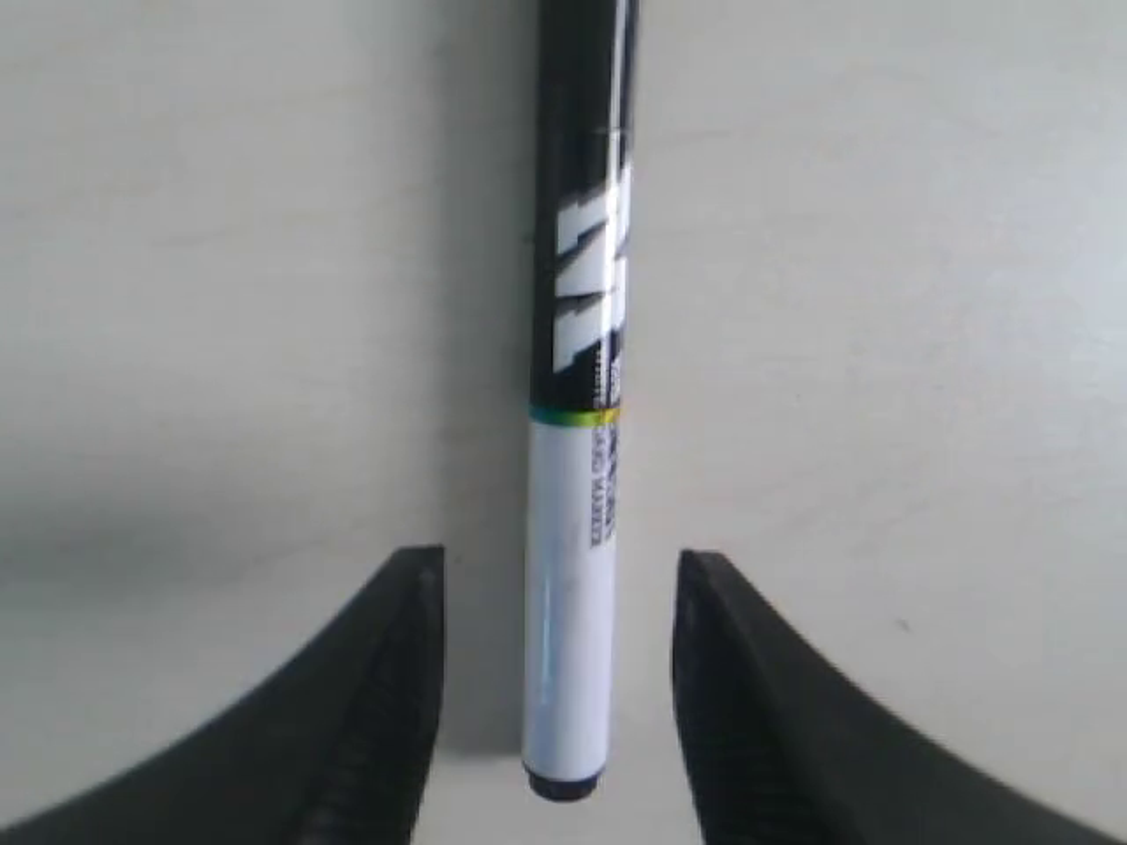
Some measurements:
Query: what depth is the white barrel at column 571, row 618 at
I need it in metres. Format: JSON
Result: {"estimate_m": 0.14}
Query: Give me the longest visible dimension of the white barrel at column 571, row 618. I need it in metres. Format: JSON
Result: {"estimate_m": 0.06}
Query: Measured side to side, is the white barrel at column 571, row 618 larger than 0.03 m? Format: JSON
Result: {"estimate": false}
